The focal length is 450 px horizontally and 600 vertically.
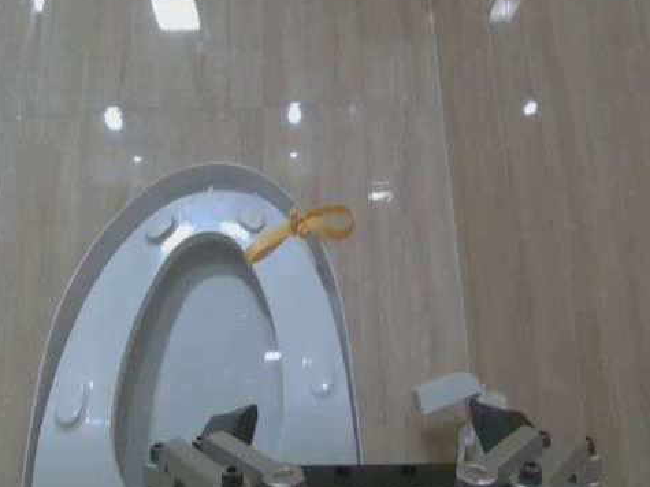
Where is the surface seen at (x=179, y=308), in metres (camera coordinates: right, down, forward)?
(-0.203, 0.070, 0.627)

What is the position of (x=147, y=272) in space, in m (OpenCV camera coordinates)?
(-0.239, 0.031, 0.606)

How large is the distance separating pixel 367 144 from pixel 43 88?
68.6 centimetres

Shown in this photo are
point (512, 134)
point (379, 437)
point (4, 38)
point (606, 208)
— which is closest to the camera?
point (606, 208)

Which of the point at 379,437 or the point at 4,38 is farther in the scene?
the point at 4,38

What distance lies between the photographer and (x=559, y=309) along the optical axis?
0.558m

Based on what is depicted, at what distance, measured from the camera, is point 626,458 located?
432 mm

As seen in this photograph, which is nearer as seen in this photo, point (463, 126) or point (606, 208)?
point (606, 208)

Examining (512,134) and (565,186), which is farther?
(512,134)

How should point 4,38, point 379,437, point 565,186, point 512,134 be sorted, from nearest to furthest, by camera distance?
point 565,186
point 512,134
point 379,437
point 4,38

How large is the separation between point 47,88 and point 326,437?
84.9cm

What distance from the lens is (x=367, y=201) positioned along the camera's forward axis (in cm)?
94.2

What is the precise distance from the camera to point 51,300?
2.744 feet

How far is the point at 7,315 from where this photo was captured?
32.44 inches

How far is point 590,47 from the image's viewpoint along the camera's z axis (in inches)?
19.58

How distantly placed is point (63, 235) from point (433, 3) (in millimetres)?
885

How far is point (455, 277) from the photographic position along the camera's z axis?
0.901 meters

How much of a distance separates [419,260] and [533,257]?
0.309 meters

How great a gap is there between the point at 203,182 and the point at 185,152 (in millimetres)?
263

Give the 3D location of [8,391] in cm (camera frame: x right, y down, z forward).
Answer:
(-55.4, 19.6, 78.2)

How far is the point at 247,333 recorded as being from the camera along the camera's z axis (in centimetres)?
61.4

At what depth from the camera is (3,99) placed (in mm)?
948

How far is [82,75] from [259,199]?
0.553 m
